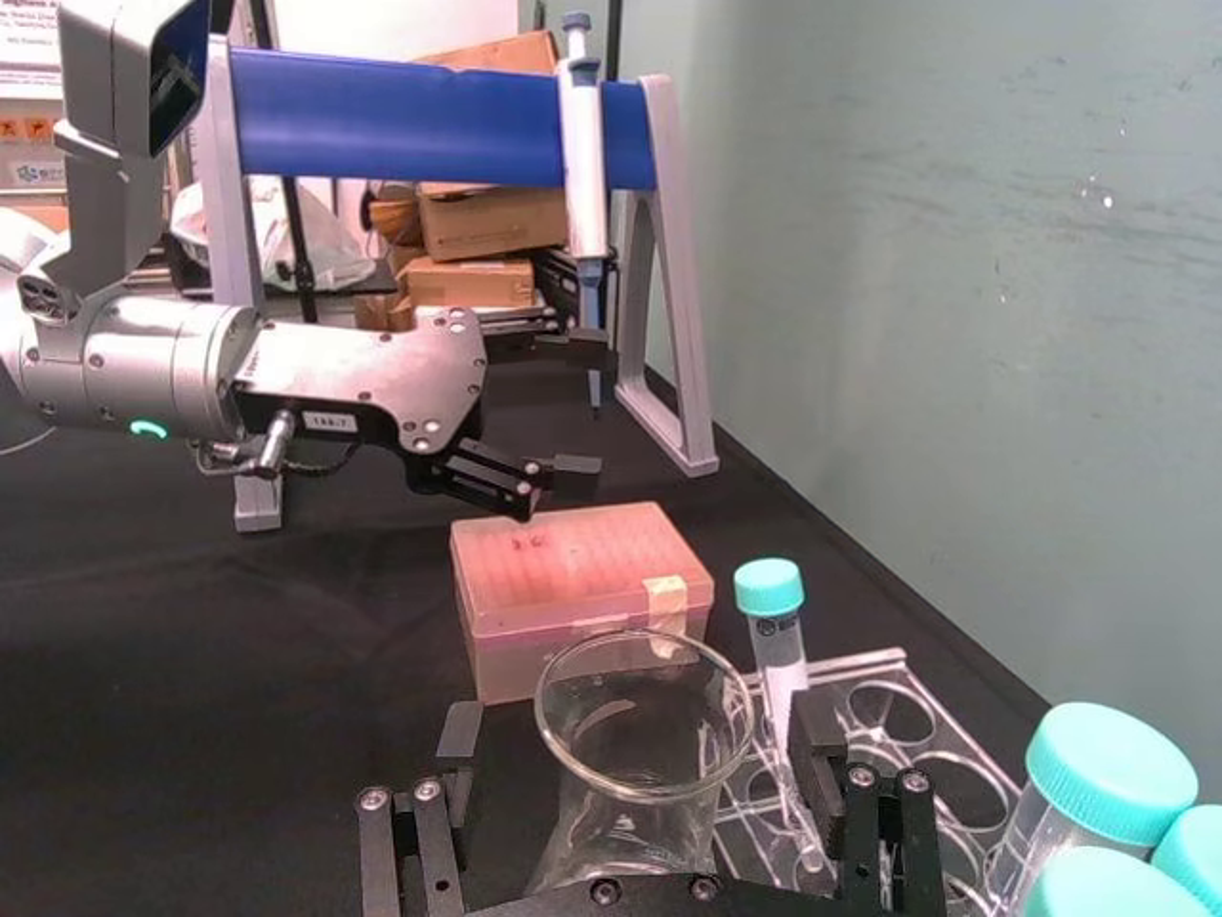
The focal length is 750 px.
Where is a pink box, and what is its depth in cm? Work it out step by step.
Position in the image: (545, 583)
Opposite edges: (460, 616), (704, 567)
Size in the image = √((704 − 460)² + (616 − 567)²) = 249 px
Physical size ≈ 11.9 cm
Distance from the camera = focal length × physical size ÷ size in the image = 750 × 11.9 ÷ 249 = 35.8 cm
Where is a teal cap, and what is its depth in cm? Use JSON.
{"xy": [1114, 774], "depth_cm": 17.8}
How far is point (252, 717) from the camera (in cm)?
33.4
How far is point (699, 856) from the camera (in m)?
0.160
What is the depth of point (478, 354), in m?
0.312
